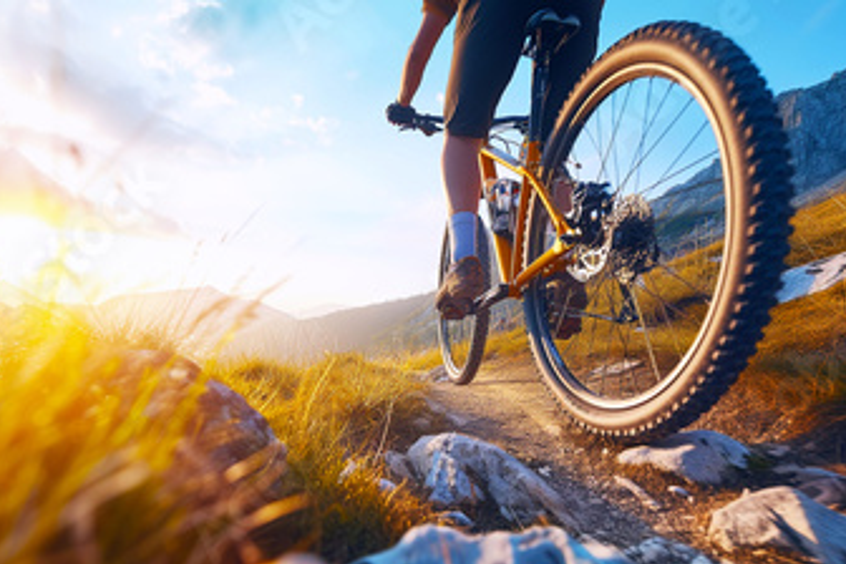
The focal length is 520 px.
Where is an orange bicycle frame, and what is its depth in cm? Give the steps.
Position in the image: (519, 240)
Edge pixels: (519, 298), (522, 144)
Apparent span = √((522 − 519)² + (298 − 144)²) = 154 px
Actual span ≈ 39.7 cm
Depth = focal length × actual span ÷ apparent span = 520 × 39.7 ÷ 154 = 134.1 cm
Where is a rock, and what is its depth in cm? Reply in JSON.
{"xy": [794, 530], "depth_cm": 76.4}
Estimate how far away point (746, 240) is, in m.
0.810
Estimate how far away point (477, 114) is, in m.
1.220
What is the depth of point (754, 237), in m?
0.803
